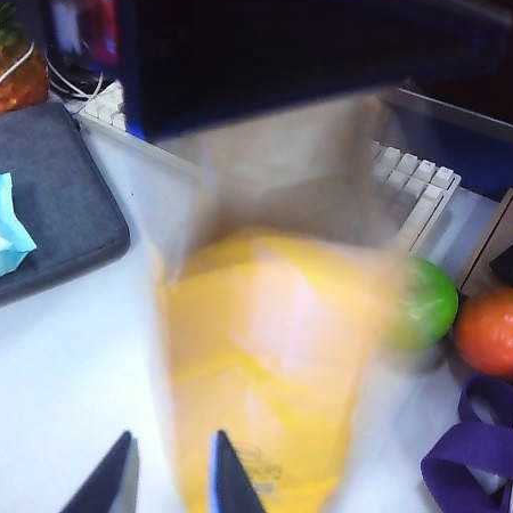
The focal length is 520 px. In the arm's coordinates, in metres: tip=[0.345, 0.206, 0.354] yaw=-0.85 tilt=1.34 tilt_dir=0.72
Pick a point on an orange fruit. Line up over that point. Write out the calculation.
Orange fruit: at (507, 330)
Spot straight below the gripper: below the picture
Gap right in the picture ~ 0.225 m
Gap up in the picture ~ 0.197 m
Picture right, in the arm's axes = (cos(yaw), sin(yaw)) = (cos(-0.85), sin(-0.85)) = (0.660, -0.751)
Picture up, in the arm's axes = (-sin(yaw), cos(yaw)) = (0.751, 0.660)
Move = gap right * picture right + gap up * picture up = 0.225 * (0.660, -0.751) + 0.197 * (0.751, 0.660) = (0.296, -0.039) m
Goal = tip + move = (0.345, 0.206) + (0.296, -0.039) = (0.641, 0.167) m
Length of the move = sqrt(0.296**2 + (-0.039)**2) = 0.299 m
Lined up already (within 0.02 m)? 0.299 >= 0.02, so no
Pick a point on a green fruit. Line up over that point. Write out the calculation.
Green fruit: at (426, 301)
Spot straight below the gripper: below the picture
Gap right in the picture ~ 0.173 m
Gap up in the picture ~ 0.229 m
Picture right, in the arm's axes = (cos(yaw), sin(yaw)) = (cos(-0.85), sin(-0.85)) = (0.660, -0.751)
Picture up, in the arm's axes = (-sin(yaw), cos(yaw)) = (0.751, 0.660)
Move = gap right * picture right + gap up * picture up = 0.173 * (0.660, -0.751) + 0.229 * (0.751, 0.660) = (0.286, 0.021) m
Goal = tip + move = (0.345, 0.206) + (0.286, 0.021) = (0.631, 0.227) m
Length of the move = sqrt(0.286**2 + 0.021**2) = 0.287 m
Lined up already (within 0.02 m)? 0.287 >= 0.02, so no
